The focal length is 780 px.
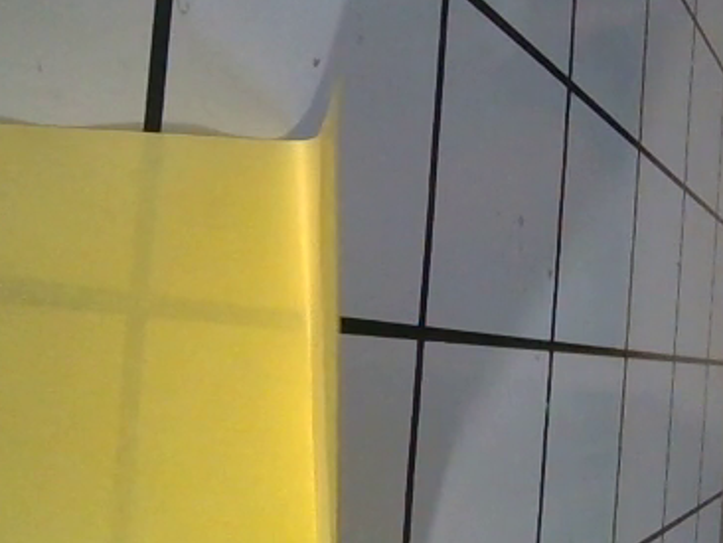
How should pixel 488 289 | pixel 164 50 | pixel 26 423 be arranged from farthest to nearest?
1. pixel 488 289
2. pixel 164 50
3. pixel 26 423

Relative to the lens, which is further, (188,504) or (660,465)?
(660,465)

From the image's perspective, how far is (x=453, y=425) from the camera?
231mm

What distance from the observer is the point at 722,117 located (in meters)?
0.563

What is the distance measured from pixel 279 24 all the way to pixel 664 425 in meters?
0.370

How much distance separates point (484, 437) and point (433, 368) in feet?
0.144

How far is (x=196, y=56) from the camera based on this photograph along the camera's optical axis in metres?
0.144

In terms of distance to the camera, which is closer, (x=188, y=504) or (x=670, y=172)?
(x=188, y=504)

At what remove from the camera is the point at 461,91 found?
232 mm

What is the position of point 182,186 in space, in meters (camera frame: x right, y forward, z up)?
(-0.032, 0.141, 0.015)

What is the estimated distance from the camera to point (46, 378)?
0.384ft

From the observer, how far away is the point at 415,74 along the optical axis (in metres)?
0.210

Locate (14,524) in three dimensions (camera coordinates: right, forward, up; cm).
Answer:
(-5.2, 11.3, -3.8)

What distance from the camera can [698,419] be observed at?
1.731 feet

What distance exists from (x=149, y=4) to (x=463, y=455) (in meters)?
0.159

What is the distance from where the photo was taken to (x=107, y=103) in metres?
0.127

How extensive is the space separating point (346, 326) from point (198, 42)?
0.074 meters

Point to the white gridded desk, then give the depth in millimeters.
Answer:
(516, 192), 267 millimeters
